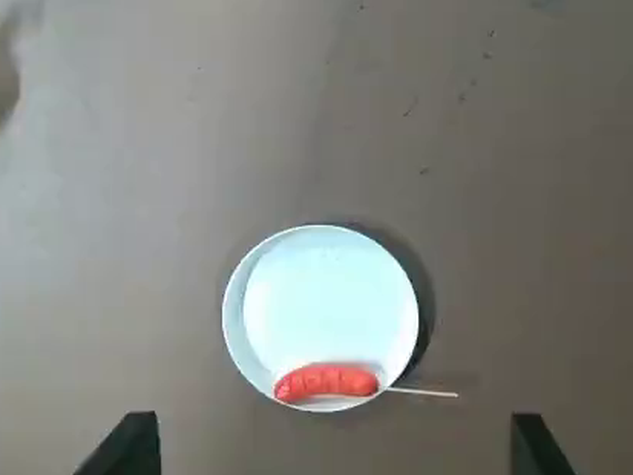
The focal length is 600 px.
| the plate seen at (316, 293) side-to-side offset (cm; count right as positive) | -4.5 |
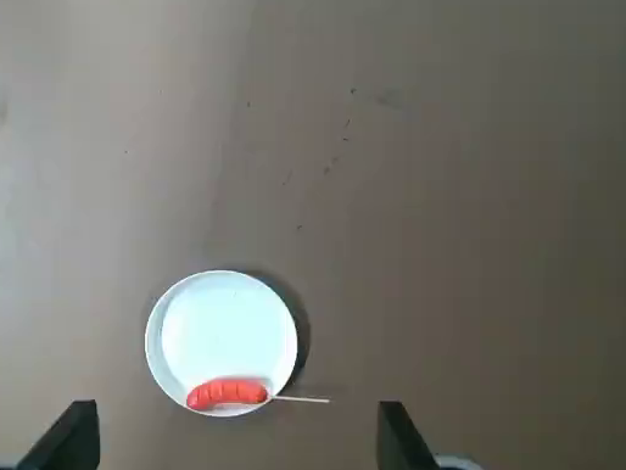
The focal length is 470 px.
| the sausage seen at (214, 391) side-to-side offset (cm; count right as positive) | -5.6 |
